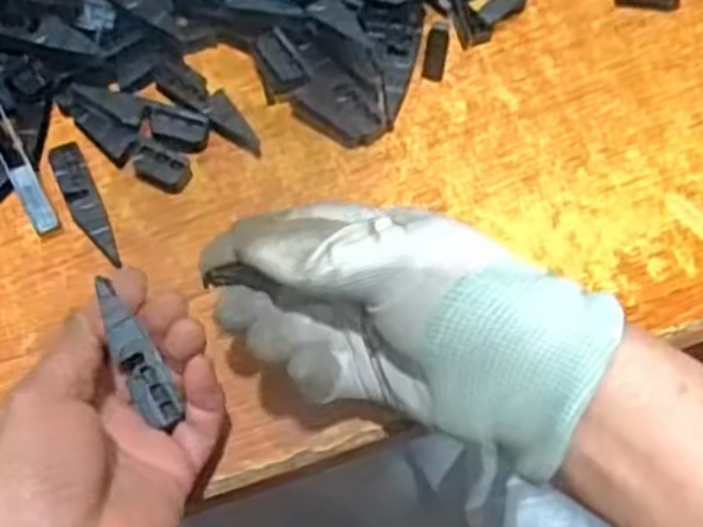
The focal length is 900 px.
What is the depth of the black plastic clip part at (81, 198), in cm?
42.1
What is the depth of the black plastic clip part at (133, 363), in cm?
36.4
